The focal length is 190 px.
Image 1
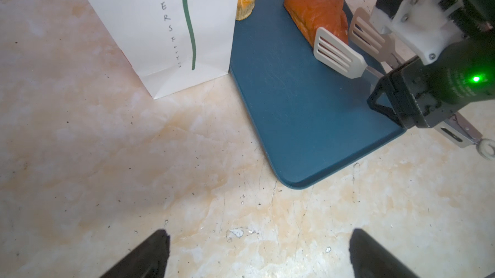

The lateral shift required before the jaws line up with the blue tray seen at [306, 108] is 0.077 m to the right.
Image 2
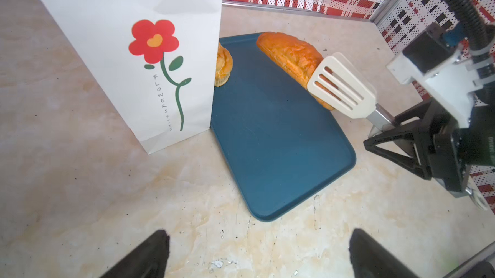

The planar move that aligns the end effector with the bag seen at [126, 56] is 0.106 m to the left and 0.072 m up.
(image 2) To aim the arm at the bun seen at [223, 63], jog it 0.065 m to the left and 0.038 m up.
